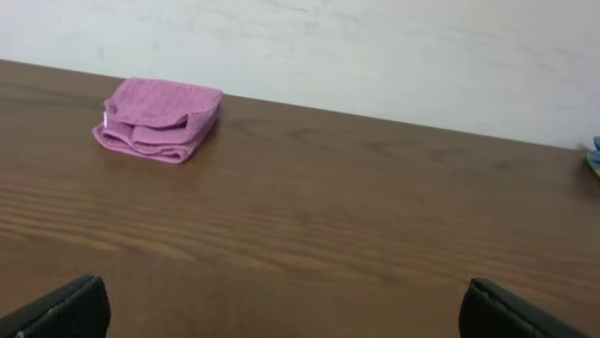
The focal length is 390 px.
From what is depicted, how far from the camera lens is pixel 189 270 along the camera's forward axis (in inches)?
12.12

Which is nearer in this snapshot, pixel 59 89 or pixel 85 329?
pixel 85 329

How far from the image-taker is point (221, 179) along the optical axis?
16.51 inches

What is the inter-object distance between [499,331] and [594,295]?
0.40 m

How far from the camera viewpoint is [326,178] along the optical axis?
0.46m

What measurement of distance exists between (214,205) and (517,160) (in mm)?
488

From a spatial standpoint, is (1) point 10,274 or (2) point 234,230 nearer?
(1) point 10,274

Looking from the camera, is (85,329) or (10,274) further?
(10,274)

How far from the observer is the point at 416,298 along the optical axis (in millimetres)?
334

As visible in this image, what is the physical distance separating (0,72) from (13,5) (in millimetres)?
108

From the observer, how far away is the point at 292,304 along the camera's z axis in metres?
0.30

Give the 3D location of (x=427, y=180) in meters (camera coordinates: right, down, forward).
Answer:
(0.164, 0.015, 0.506)

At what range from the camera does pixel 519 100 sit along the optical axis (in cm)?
65.7

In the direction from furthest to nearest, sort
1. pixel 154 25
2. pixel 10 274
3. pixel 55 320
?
1. pixel 154 25
2. pixel 10 274
3. pixel 55 320

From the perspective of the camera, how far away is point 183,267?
310 mm

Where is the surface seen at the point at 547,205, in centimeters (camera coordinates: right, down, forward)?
(32.0, 4.8, 51.3)

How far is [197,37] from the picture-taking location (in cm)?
58.7

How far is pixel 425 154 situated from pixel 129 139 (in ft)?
1.31

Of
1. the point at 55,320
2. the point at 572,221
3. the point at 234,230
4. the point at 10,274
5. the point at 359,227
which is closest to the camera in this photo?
the point at 55,320

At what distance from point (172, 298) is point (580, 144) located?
2.427ft

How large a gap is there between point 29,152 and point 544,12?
720 millimetres

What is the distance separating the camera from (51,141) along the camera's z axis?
0.42 m

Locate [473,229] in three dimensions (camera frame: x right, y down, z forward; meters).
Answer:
(0.191, 0.067, 0.434)
